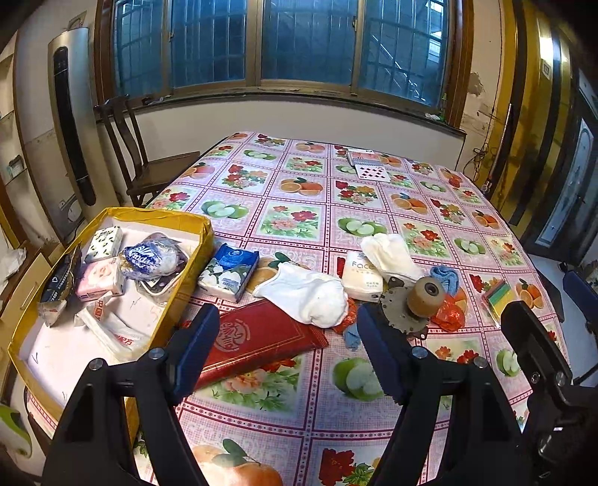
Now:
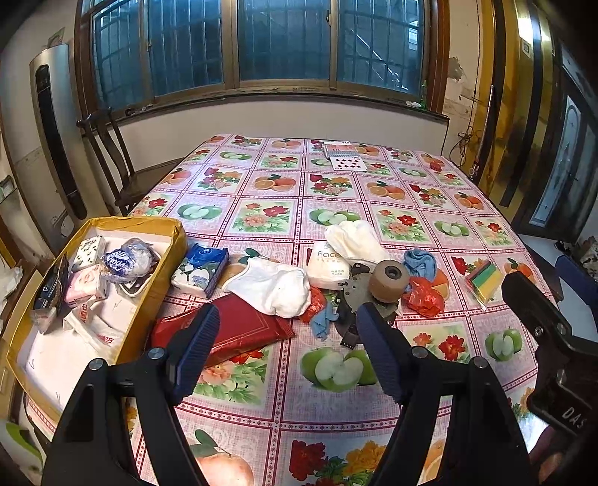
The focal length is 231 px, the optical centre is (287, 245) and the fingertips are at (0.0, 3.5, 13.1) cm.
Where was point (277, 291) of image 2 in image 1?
[317, 300]
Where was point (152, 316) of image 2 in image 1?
[176, 318]
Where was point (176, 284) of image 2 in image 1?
[203, 285]
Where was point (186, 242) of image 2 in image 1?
[213, 241]
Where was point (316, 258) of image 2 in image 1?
[351, 268]
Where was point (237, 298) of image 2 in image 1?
[271, 304]
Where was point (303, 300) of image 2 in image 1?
[342, 310]
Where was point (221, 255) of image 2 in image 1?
[253, 258]
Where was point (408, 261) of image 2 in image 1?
[434, 276]
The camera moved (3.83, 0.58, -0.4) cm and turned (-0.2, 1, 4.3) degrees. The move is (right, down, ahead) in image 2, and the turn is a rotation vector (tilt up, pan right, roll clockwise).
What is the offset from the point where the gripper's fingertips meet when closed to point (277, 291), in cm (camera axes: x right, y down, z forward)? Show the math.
In image 1: (317, 300)
Lens distortion: small
With the camera's turn undone = (317, 300) rotated by (0.2, -1, -4.3) degrees = (317, 297)
Parallax in x = 317 - 277 = 40 px
Pixels from centre = 317 - 287 = 30 px
Depth = (focal length · move right - pixels from centre · move ahead) / parallax = (231 · 3.83 - 30 · (-0.4)) / 40 = (884.73 - (-12)) / 40 = 896.73 / 40 = 22.4 cm
Right of the camera = (x - centre x) · depth / focal length = (277 - 287) · 22.4 / 231 = -1.0 cm
Down from the camera = (y - centre y) · depth / focal length = (291 - 245) · 22.4 / 231 = 4.5 cm
From the fingertips = (right, down, depth) - fingertips = (-1.0, 4.5, 22.4) - (0.0, 3.5, 13.1) = (-1.0, 1.0, 9.3) cm
Would the fingertips close on that exact spot? no
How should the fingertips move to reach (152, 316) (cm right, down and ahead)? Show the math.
In image 1: (176, 318)
Lens distortion: too large to triangulate
Depth by eye ≈ 22.0 cm
Right of the camera ≈ -15.3 cm
Down from the camera ≈ 8.0 cm
From the fingertips = (right, down, depth) - fingertips = (-15.3, 8.0, 22.0) - (0.0, 3.5, 13.1) = (-15.3, 4.5, 8.9) cm
Would the fingertips close on that exact spot? no
